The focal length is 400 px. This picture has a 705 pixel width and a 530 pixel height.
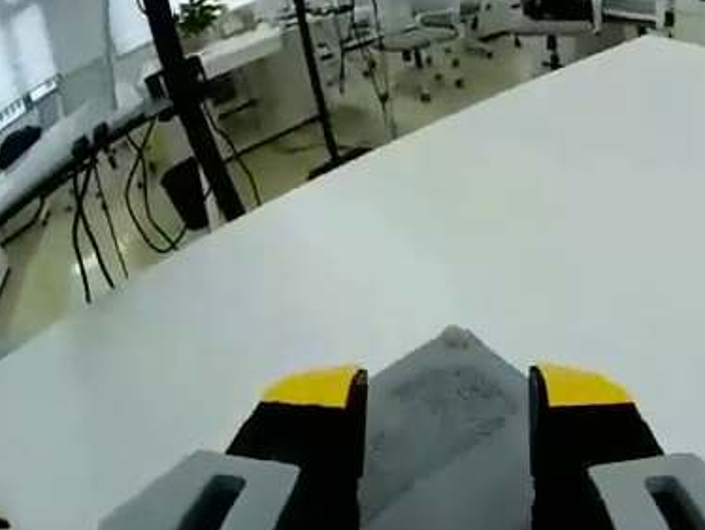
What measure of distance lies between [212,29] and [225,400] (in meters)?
2.680

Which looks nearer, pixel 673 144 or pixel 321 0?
pixel 673 144

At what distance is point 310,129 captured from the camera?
8.853 feet

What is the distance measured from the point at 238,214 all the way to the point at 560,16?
2066 mm

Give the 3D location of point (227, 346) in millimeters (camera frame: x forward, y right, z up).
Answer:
(243, -81, -53)

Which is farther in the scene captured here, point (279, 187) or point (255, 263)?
point (279, 187)

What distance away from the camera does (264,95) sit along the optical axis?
8.805 feet

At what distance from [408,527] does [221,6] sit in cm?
298.9

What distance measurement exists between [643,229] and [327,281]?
213mm

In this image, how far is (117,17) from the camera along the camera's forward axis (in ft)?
10.223

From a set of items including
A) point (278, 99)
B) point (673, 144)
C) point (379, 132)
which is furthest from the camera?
point (278, 99)

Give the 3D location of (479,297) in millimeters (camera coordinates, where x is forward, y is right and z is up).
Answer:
(219, 71, -19)

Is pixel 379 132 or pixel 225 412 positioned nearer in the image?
pixel 225 412

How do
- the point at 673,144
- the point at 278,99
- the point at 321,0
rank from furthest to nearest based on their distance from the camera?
the point at 278,99
the point at 321,0
the point at 673,144

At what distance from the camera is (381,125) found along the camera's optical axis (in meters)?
2.316

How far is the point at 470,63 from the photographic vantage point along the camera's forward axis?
2882 mm

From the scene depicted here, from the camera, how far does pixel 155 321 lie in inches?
10.96

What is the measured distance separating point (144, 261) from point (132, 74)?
281.8 centimetres

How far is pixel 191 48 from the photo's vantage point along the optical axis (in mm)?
2133

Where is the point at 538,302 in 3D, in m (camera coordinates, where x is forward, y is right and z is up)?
(0.202, 0.100, -0.023)

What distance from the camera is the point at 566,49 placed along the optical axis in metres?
2.115

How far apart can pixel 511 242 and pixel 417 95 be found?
2.614 m

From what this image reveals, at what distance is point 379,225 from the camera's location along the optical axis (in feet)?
0.965
